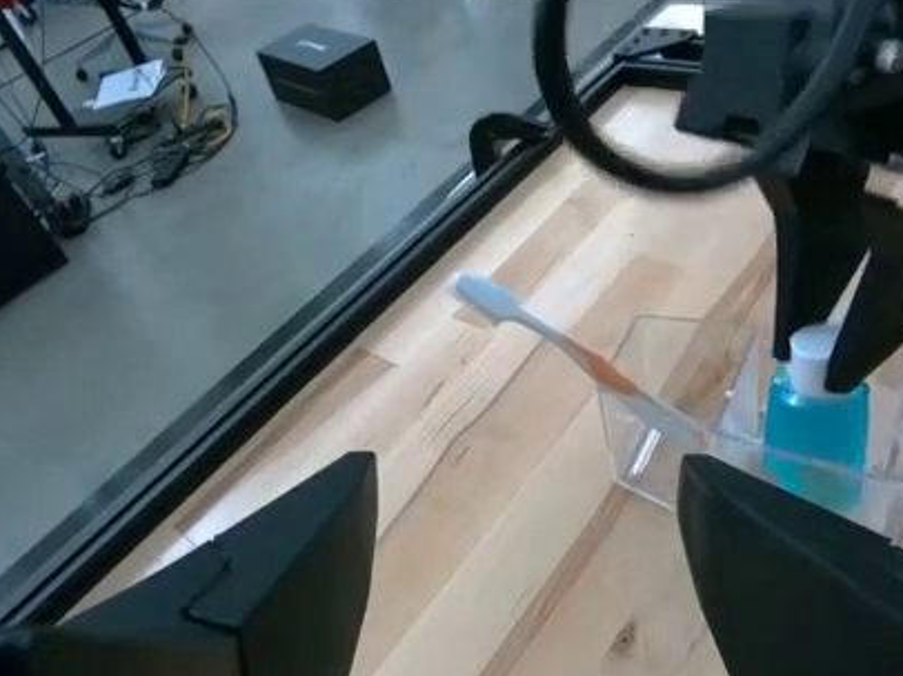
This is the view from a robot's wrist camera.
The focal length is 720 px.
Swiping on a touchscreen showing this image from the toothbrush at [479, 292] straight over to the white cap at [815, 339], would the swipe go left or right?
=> right
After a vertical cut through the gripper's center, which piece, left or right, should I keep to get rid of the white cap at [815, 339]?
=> left
